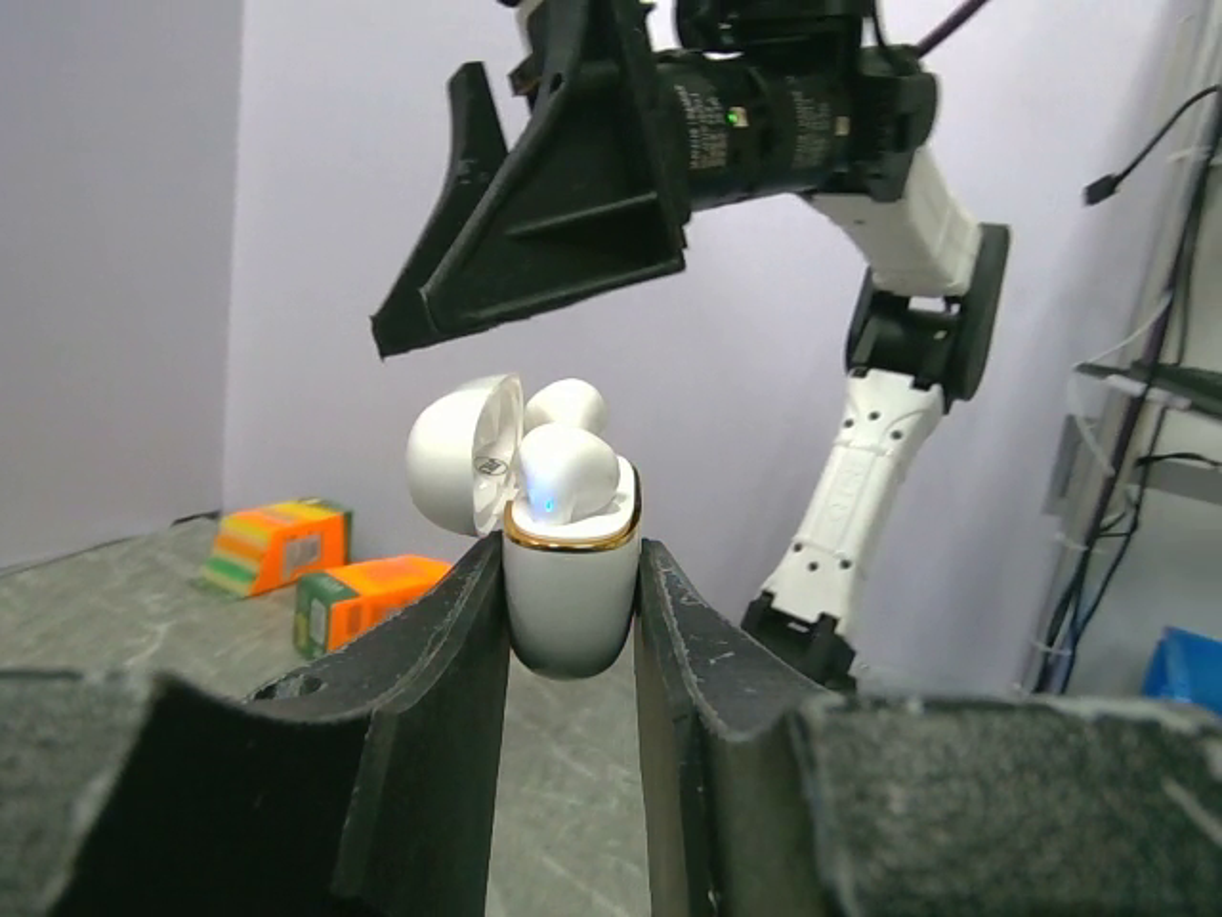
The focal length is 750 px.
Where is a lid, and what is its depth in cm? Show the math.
Position in the image: (464, 438)
Opposite edges: (464, 384), (464, 533)
Size in the image = 533 - 384 = 149 px
True size ≈ 2.7 cm
Distance from the camera = focal length * true size / size in the image = 750 * 2.7 / 149 = 13.6 cm
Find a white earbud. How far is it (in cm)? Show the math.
Position in the image: (569, 469)
Opposite edges: (560, 424), (581, 517)
Size in the image = sqrt((581 - 560)^2 + (517 - 424)^2) = 95 px
True size ≈ 1.6 cm
Distance from the camera = focal length * true size / size in the image = 750 * 1.6 / 95 = 12.6 cm
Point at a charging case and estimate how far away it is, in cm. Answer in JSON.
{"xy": [569, 574], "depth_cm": 11.4}
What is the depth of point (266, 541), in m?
0.774
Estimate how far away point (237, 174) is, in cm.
92.2
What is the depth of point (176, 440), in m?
0.931
